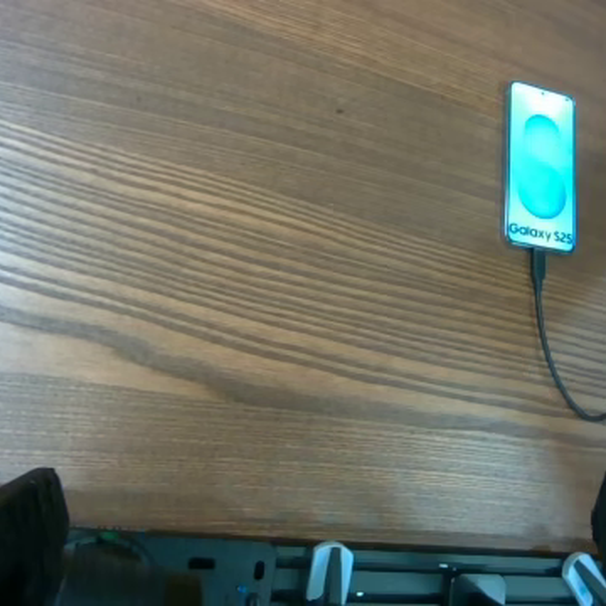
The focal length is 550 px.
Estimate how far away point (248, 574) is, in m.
0.318
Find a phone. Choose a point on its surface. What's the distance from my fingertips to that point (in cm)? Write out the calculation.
Where the fingertips would meet: at (329, 497), depth: about 9.5 cm
Phone: at (541, 152), depth: about 46.6 cm
Ahead = object depth - fingertip depth = 46.6 - 9.5 = 37.1 cm
Right of the fingertips: about 17.8 cm
Down from the fingertips: about -16.4 cm
Straight-line distance = sqrt(ahead^2 + right^2 + down^2) = sqrt(37.1^2 + 17.8^2 + (-16.4)^2) = 44.3 cm
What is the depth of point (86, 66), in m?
0.356
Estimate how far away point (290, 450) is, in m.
0.370
